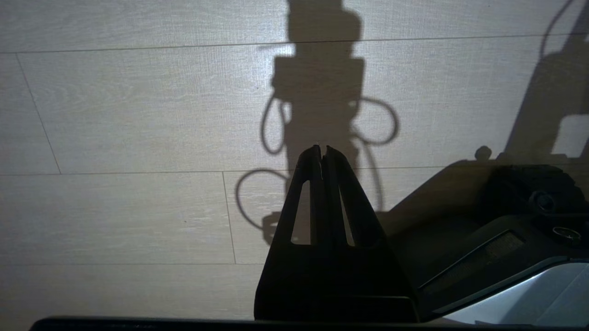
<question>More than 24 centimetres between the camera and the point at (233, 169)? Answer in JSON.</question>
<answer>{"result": true}</answer>
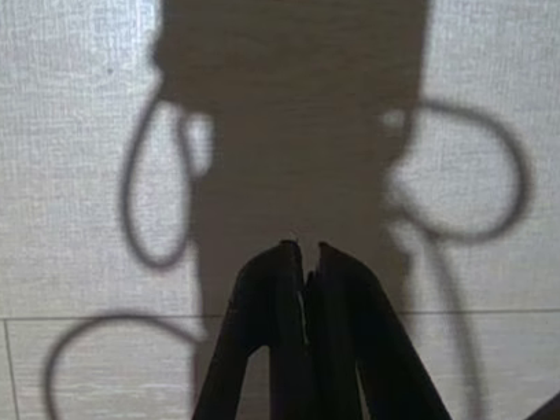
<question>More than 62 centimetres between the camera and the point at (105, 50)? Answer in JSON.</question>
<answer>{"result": false}</answer>
